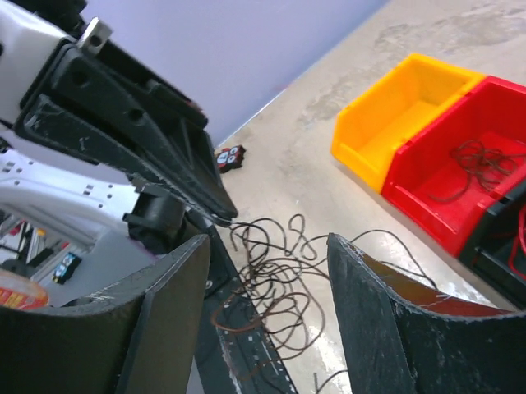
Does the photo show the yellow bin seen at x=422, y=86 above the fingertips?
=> yes
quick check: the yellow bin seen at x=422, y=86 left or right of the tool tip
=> right
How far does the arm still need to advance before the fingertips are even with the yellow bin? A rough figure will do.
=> around 36 centimetres
